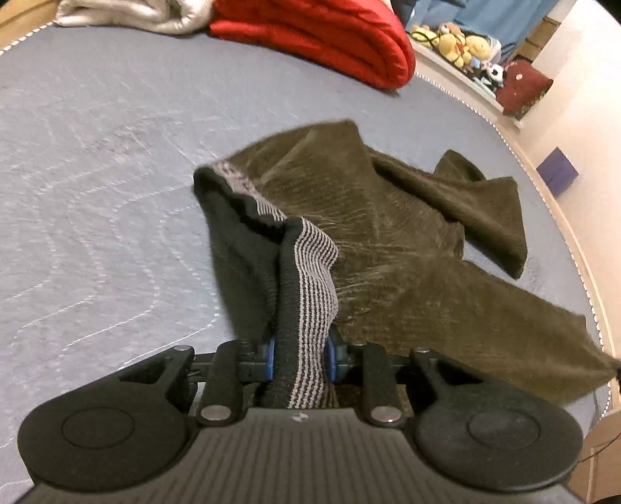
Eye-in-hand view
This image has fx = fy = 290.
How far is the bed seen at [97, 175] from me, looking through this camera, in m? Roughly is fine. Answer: about 0.23 meters
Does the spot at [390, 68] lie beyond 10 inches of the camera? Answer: yep
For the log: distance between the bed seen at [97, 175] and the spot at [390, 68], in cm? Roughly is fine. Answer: about 69 centimeters
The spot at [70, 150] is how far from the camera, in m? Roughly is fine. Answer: about 0.22 meters
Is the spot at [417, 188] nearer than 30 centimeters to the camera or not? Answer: nope
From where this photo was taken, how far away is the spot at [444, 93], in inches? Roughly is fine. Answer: about 41 inches
